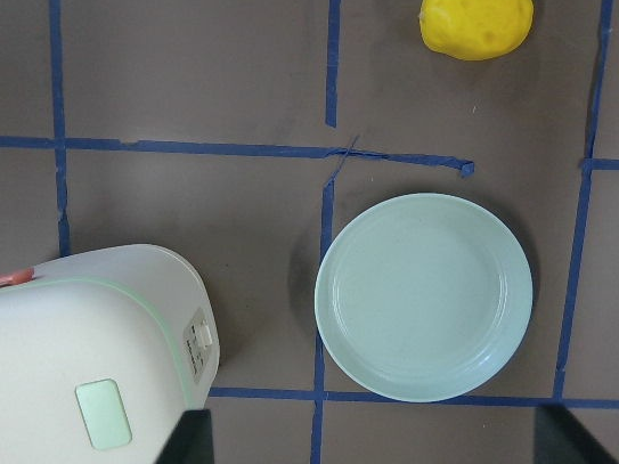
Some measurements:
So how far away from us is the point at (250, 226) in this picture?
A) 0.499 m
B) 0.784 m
A) 0.499 m
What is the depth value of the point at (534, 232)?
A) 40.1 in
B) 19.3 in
B) 19.3 in
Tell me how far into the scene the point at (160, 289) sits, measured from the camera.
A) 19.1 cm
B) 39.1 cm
B) 39.1 cm
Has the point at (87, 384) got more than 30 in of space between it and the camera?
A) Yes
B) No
B) No
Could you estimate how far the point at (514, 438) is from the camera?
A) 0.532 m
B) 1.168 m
A) 0.532 m
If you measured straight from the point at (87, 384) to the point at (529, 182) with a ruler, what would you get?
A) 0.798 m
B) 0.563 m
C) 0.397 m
C) 0.397 m
